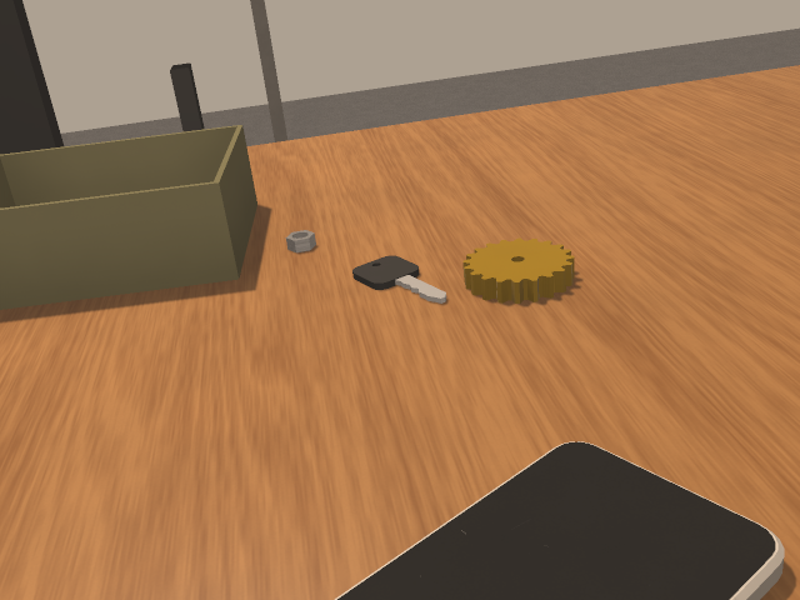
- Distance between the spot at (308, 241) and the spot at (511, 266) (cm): 11.6
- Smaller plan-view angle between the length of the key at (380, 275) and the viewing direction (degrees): 32
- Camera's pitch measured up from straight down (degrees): 65
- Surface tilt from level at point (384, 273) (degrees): 1
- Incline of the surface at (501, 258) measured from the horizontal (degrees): 0
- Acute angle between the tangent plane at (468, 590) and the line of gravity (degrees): 90
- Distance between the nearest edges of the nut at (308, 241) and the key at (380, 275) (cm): 4.3
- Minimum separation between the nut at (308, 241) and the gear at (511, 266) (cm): 9.1
